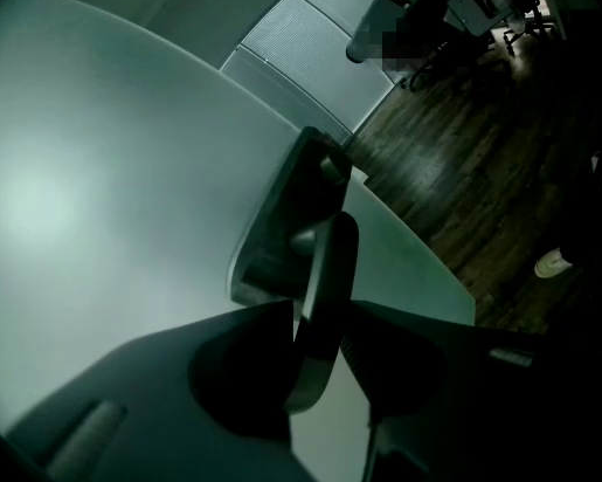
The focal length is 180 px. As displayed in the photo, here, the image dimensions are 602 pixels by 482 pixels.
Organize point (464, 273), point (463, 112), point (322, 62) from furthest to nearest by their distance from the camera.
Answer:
point (322, 62) → point (463, 112) → point (464, 273)

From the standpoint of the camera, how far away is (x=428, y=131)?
3.725 ft

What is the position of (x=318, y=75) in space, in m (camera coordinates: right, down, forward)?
(0.192, -2.222, 1.752)

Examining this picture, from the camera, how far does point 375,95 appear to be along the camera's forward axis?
6.331 ft

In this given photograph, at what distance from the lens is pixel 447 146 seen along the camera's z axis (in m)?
0.942

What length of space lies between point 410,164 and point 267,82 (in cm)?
213.6

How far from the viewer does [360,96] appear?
6.392 feet

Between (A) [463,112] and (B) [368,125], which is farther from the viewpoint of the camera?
(B) [368,125]

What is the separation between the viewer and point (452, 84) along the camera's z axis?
94.6 cm

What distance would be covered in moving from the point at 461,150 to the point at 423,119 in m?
0.678

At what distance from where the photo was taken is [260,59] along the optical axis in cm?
157.3

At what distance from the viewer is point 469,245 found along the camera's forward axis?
2.256 feet

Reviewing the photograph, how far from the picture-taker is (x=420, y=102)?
1.311 meters

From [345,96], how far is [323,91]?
33.4cm

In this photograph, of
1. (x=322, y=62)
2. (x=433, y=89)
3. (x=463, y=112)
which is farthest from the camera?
(x=322, y=62)

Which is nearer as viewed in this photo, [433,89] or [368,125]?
[433,89]

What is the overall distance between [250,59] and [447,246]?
2.949 m

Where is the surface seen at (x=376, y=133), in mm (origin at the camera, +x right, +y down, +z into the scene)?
(946, -1336, 1828)

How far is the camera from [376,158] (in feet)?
5.463

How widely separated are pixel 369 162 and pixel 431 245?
127.0 centimetres

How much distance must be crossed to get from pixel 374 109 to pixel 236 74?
2076mm

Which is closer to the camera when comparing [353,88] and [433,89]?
[433,89]

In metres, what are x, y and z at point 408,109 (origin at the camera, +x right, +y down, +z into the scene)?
(1.225, -1.493, 1.454)
